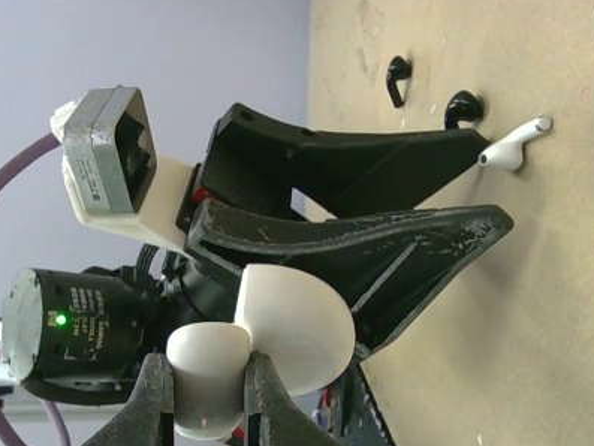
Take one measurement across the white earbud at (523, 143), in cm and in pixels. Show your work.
Actual size ≈ 2.7 cm
Edge pixels: (491, 165), (552, 125)
Size in pixels = √((552 − 491)² + (165 − 125)²) = 73 px
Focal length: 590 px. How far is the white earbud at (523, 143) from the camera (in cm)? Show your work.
Distance = focal length × actual size / size in pixels = 590 × 2.7 / 73 = 21.8 cm
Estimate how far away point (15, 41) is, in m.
0.773
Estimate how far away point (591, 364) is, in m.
0.202
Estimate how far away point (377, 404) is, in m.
0.489
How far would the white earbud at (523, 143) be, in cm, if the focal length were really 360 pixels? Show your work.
Distance = focal length × actual size / size in pixels = 360 × 2.7 / 73 = 13.3 cm
